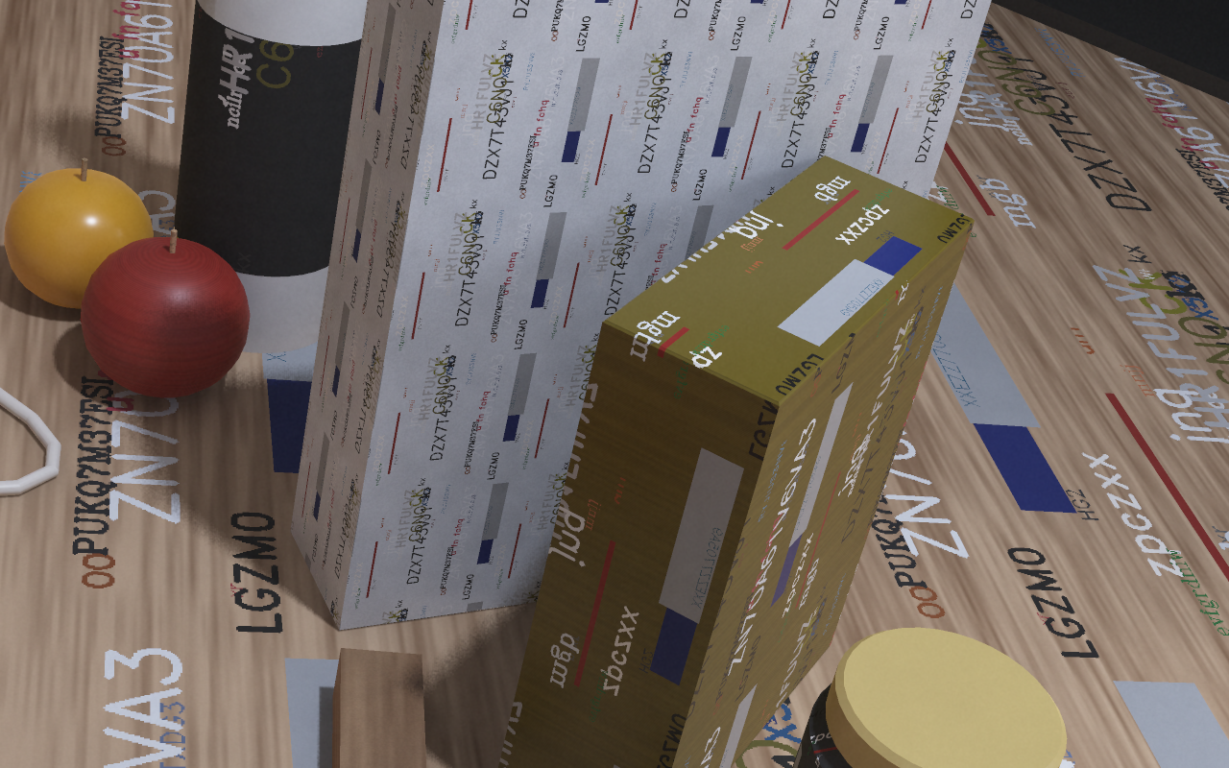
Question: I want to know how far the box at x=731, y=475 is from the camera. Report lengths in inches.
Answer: Around 23.4 inches.

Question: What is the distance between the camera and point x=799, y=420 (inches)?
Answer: Around 23.8 inches.

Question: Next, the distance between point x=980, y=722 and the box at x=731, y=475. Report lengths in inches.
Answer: Around 3.9 inches.

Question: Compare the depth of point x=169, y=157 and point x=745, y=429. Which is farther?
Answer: Point x=169, y=157.

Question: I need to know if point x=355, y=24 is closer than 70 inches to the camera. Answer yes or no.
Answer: Yes.

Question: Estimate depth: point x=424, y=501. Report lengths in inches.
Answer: Around 29.0 inches.

